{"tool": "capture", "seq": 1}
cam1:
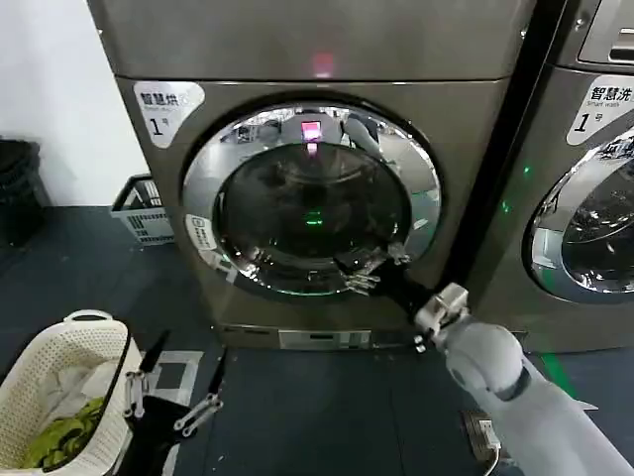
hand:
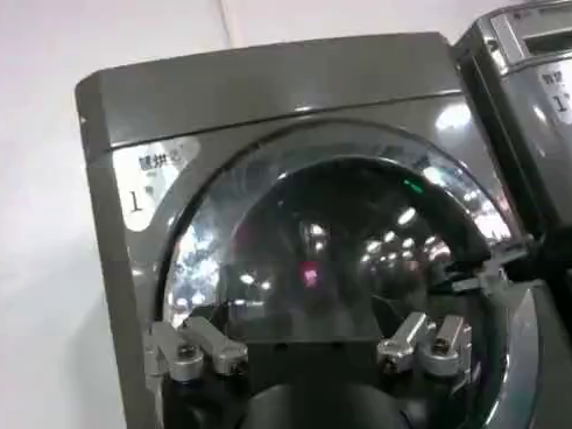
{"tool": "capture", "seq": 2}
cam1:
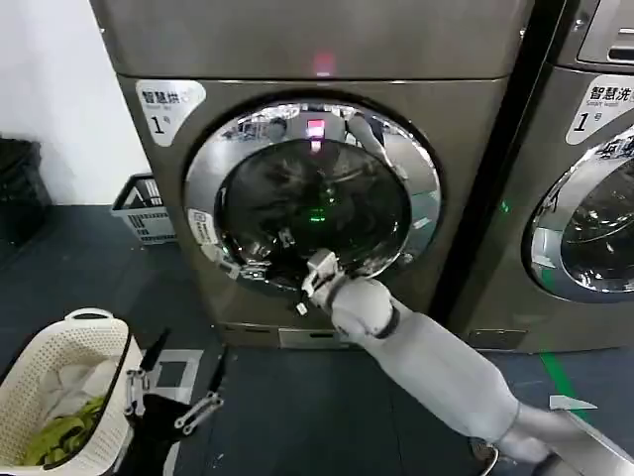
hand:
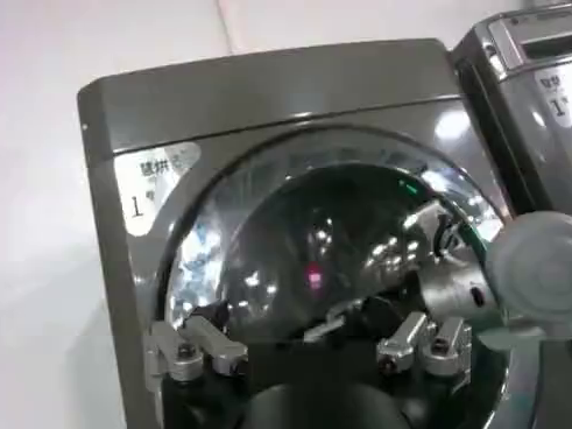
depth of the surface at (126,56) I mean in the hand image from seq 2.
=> 1.243 meters
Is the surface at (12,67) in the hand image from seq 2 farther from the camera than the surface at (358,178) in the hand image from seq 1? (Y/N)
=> Y
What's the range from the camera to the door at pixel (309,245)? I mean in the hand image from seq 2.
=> 0.554 meters
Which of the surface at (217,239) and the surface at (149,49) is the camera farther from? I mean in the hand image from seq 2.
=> The surface at (149,49)
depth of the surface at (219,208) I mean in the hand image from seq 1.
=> 0.504 meters
